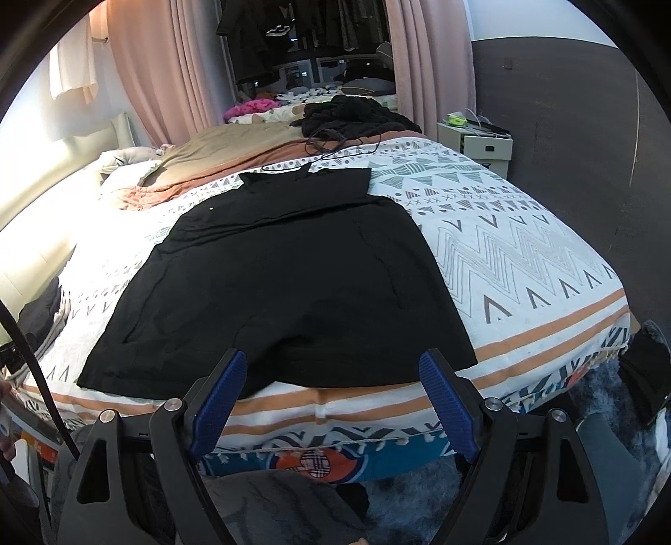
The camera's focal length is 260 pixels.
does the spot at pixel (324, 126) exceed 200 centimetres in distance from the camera No
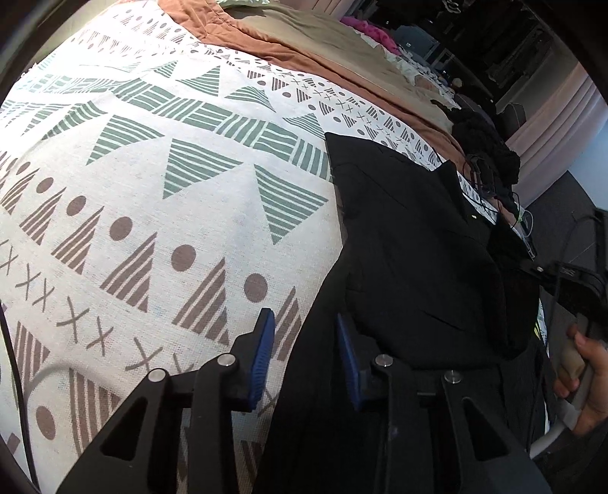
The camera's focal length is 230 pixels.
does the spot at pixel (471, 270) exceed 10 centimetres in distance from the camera Yes
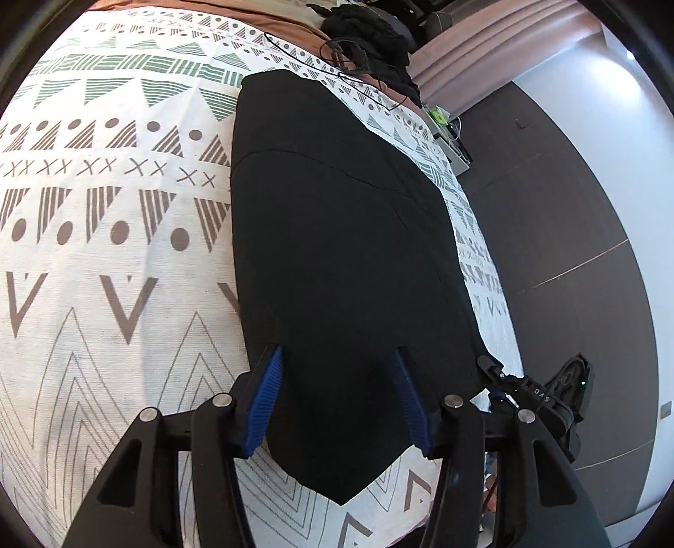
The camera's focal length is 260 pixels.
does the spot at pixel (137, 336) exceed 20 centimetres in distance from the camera No
